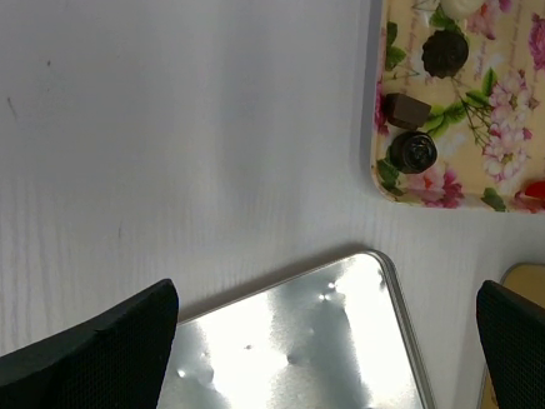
[request] Suppose a half-photo thumbnail must exclude the red sweet. Which half, right or left, should it show?
A. left
B. right
[reply] A
[request] If the floral tray located at <540, 106> were knocked straight sideways toward the farther of the photo's left and right edges, which edge would it head for, right or left?
A. left
B. right
[reply] A
[request] If this photo were printed and then turned round through a half circle, which side would the red sweet be on, left or right?
A. right
B. left
[reply] B
